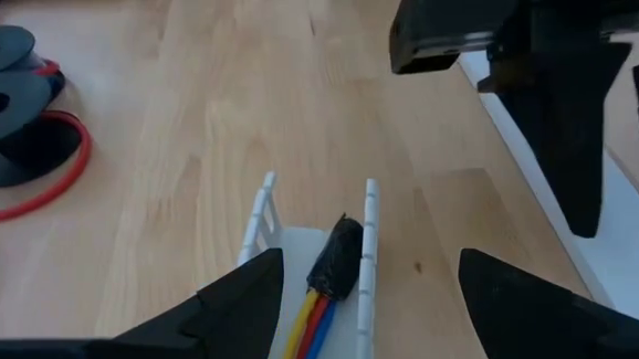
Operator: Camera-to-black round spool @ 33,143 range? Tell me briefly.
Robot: Estimated at 0.231 m.
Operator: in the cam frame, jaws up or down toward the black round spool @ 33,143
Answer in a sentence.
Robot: Shift up.
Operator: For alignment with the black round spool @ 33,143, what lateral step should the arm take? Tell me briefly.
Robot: Best guess: 0.213 m left.
